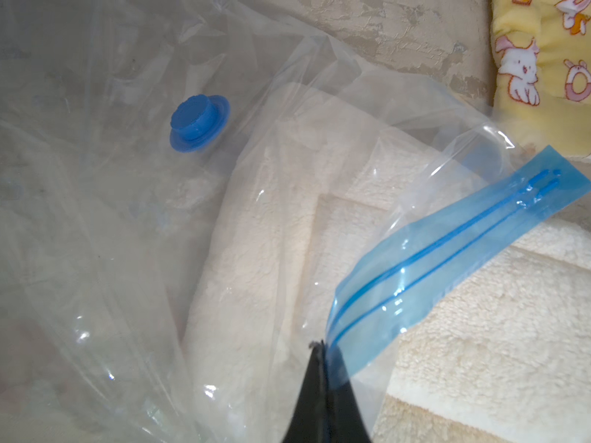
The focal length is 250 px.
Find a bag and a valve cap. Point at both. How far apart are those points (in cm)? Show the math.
Bag: at (99, 229), depth ≈ 21.0 cm
Valve cap: at (199, 122), depth ≈ 20.3 cm
Gap across the image ≈ 12.1 cm
Depth gap = 21.0 - 20.3 = 0.7 cm
Total distance = √(gap across the image² + depth gap²) = √(12.1² + 0.7²) = 12.1 cm
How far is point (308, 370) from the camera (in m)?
0.079
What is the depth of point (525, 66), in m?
0.297
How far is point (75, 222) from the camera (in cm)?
20.6
